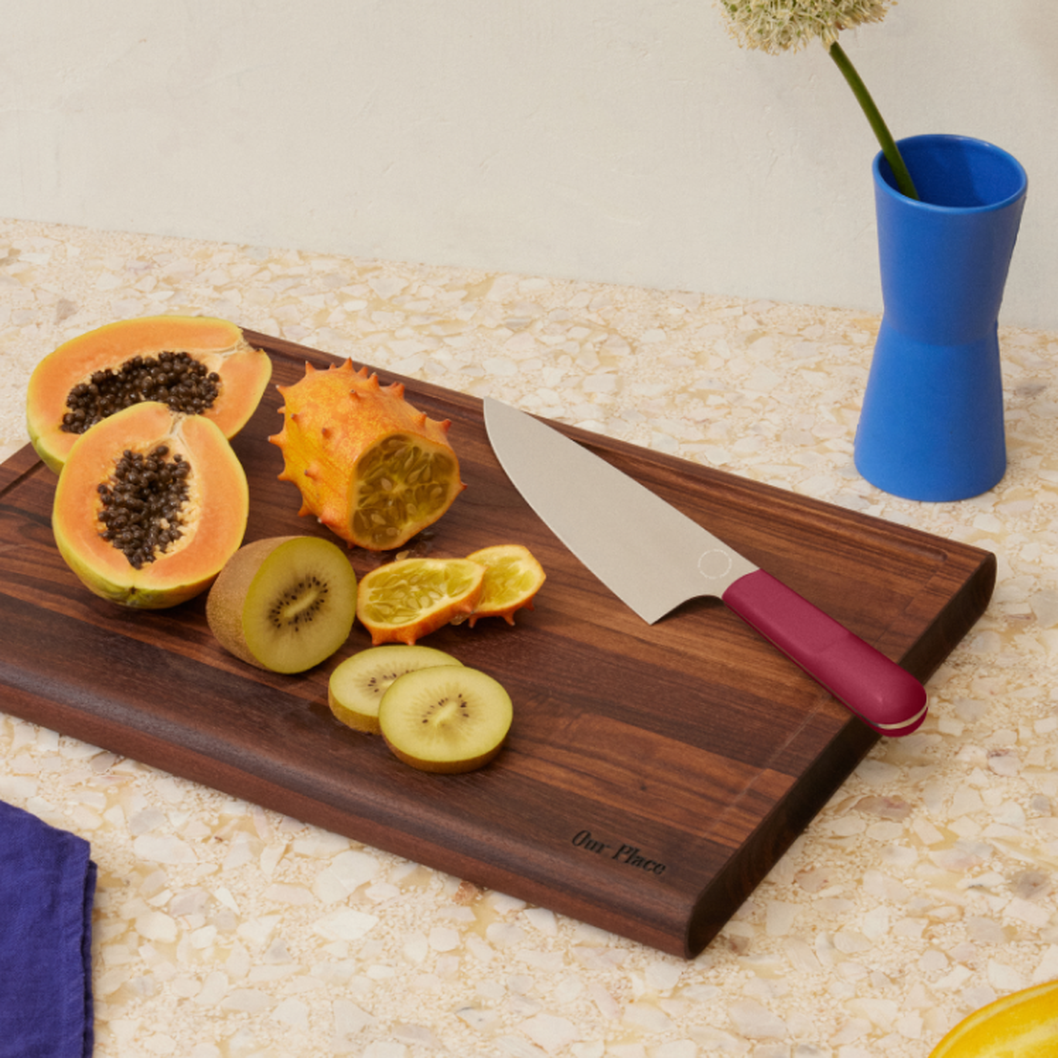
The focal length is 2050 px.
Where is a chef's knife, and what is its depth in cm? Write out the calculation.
Location: (689, 567)
Endpoints: (485, 427), (922, 716)
Size in the image = sqrt((922 - 485)**2 + (716 - 427)**2) = 524 px
Real size ~ 25.0 cm
Depth = focal length * real size / size in the image = 2050 * 25.0 / 524 = 97.8 cm
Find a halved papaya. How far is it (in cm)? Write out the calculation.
Location: (144, 375)
Endpoints: (28, 400), (266, 355)
Size in the image = sqrt((266 - 28)**2 + (400 - 355)**2) = 242 px
Real size ~ 12.3 cm
Depth = focal length * real size / size in the image = 2050 * 12.3 / 242 = 104.2 cm
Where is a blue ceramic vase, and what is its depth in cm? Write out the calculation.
Location: (941, 320)
Endpoints: (924, 498), (955, 136)
Size in the image = sqrt((955 - 924)**2 + (498 - 136)**2) = 363 px
Real size ~ 17.8 cm
Depth = focal length * real size / size in the image = 2050 * 17.8 / 363 = 100.5 cm
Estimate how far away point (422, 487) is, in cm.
100.2
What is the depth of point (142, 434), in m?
0.991
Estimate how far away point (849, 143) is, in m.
1.133
